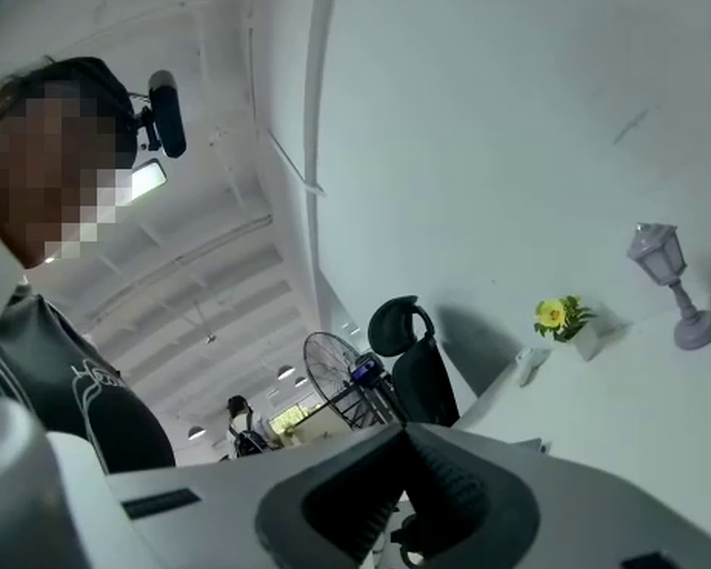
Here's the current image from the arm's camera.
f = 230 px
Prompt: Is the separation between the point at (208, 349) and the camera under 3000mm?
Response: No

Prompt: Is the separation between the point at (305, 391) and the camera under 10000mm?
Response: Yes

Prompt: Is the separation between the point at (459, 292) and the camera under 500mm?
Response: No

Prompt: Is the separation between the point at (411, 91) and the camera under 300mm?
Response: No

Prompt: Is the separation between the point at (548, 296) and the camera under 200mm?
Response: No

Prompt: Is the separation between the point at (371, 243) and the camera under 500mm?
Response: No

